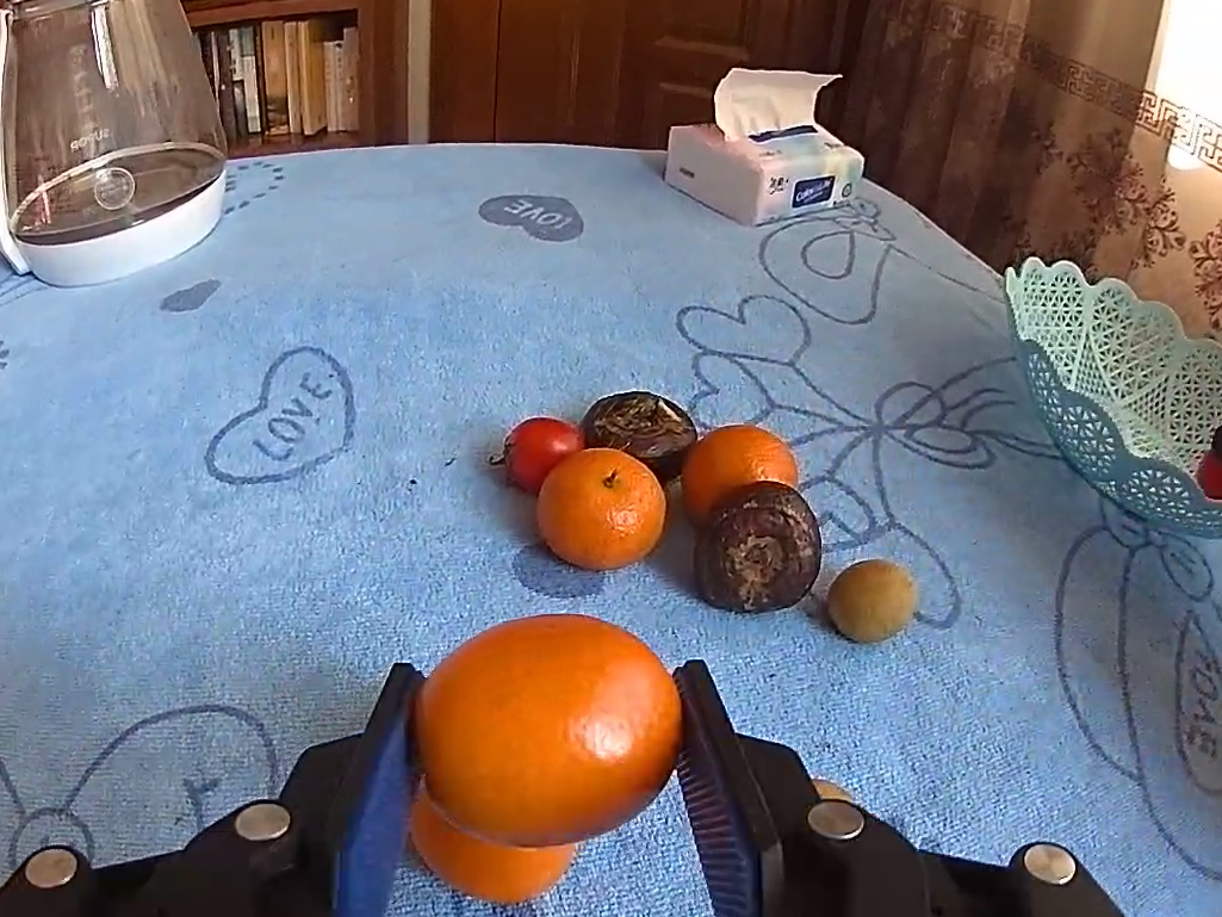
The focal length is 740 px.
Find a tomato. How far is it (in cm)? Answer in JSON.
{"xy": [541, 450], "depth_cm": 24.9}
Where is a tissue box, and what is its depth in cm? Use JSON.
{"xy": [765, 167], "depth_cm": 43.5}
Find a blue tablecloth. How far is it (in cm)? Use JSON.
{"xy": [318, 328], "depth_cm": 32.6}
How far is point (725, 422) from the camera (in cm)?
30.0
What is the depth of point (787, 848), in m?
0.07
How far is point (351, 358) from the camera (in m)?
0.31
